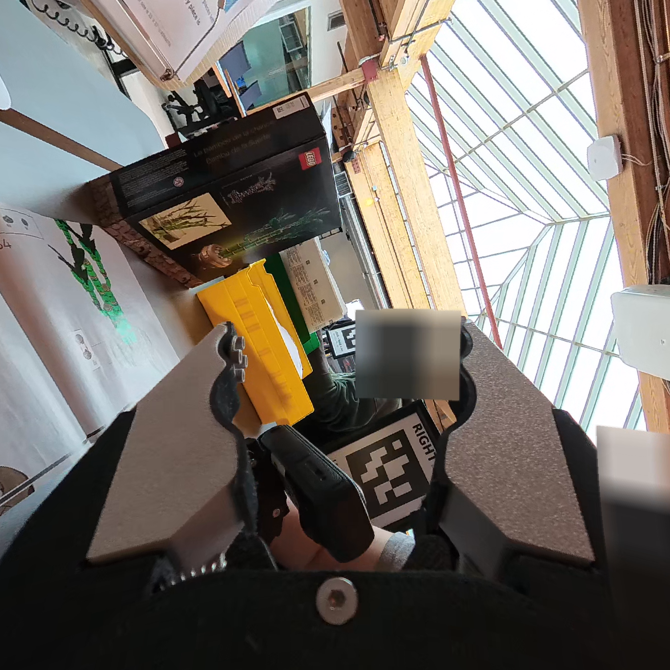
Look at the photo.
> Is the spot at pixel (639, 274) more remote from the camera than the spot at pixel (155, 536)?
Yes.
> The spot at pixel (12, 300) or the spot at pixel (500, 546), farther from camera?
spot at pixel (12, 300)
> What is the distance between the camera and the spot at pixel (91, 409), in centimetres? Just the number.
27.5
